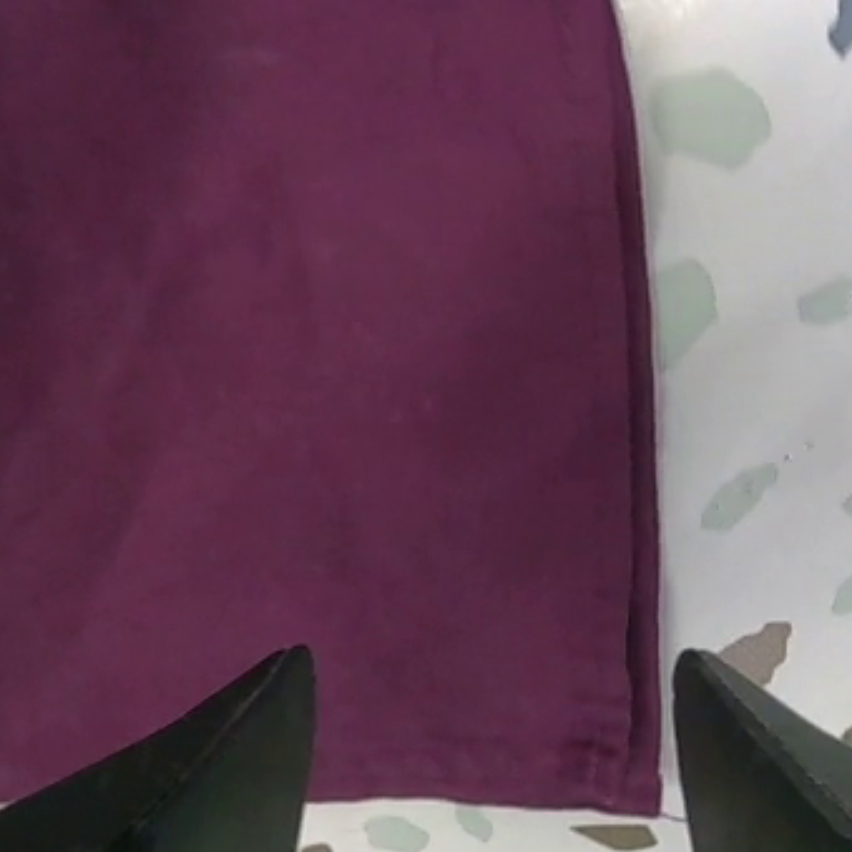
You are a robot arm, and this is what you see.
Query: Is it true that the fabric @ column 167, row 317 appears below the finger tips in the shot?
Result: no
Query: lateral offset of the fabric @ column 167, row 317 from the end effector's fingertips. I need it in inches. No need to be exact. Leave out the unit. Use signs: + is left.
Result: +2
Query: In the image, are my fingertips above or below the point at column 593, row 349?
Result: below
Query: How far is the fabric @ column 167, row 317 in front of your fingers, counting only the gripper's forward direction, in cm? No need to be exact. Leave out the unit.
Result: 6
